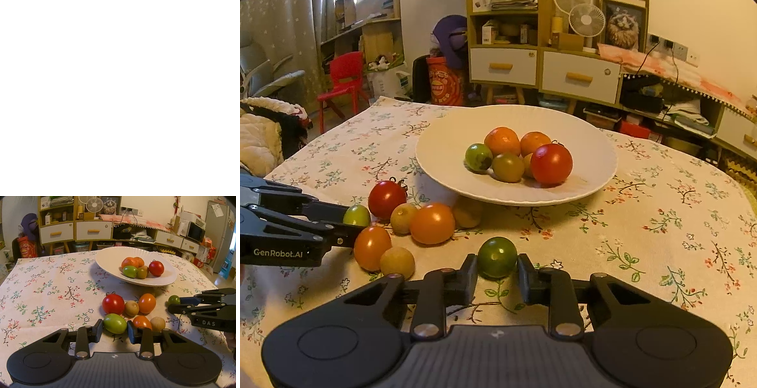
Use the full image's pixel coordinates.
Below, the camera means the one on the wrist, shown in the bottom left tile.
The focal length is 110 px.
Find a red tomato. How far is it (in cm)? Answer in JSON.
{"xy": [113, 304], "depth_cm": 17.0}
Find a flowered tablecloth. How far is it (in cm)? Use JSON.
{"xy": [44, 287], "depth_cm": 21.7}
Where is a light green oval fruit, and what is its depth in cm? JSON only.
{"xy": [115, 323], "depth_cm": 14.1}
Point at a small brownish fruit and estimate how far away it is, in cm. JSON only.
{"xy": [131, 308], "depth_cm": 17.7}
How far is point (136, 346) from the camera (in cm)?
14.8
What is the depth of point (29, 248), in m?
0.867
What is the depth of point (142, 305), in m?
0.182
